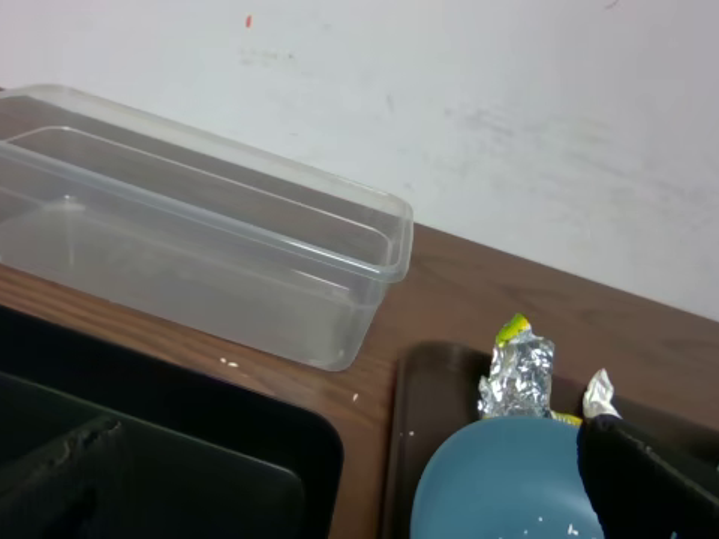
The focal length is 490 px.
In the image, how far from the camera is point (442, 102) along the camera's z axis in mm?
555

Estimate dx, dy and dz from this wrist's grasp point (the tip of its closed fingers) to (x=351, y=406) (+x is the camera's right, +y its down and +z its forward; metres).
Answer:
(-0.004, 0.059, 0.236)

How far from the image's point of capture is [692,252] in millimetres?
611

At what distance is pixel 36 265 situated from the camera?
1.099 ft

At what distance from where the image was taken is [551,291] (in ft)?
1.89

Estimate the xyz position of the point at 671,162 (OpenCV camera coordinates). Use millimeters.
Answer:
(360, -123, 560)

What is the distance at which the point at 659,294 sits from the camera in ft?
2.11

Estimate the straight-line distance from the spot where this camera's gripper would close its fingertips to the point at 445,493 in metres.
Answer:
0.20

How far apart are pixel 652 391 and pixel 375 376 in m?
0.28

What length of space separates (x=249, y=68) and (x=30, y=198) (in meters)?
0.33

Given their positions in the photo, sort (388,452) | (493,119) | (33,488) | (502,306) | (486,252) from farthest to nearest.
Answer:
1. (486,252)
2. (493,119)
3. (502,306)
4. (388,452)
5. (33,488)

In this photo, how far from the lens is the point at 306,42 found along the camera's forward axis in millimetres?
539

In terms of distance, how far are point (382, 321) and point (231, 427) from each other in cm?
18.9

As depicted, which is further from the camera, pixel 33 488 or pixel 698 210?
pixel 698 210

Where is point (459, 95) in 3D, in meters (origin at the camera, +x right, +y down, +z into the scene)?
(0.113, -0.197, 0.550)

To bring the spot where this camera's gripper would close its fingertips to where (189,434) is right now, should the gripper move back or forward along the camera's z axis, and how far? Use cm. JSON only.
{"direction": "forward", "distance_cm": 17.8}

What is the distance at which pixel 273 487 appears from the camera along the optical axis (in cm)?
26.3

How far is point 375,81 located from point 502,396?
38.0cm

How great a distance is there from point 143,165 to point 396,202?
8.45 inches

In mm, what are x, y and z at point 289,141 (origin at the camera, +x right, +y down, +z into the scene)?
(-85, -157, 596)

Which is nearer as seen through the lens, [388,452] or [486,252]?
[388,452]

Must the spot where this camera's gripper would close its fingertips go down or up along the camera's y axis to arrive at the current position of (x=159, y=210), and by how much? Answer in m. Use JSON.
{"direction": "up", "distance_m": 0.069}

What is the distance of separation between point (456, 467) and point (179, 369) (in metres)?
0.16

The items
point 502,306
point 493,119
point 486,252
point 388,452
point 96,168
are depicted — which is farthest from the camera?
point 486,252

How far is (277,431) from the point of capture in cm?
26.6

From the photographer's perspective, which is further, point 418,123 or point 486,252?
point 486,252

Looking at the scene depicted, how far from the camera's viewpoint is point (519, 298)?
53.9 cm
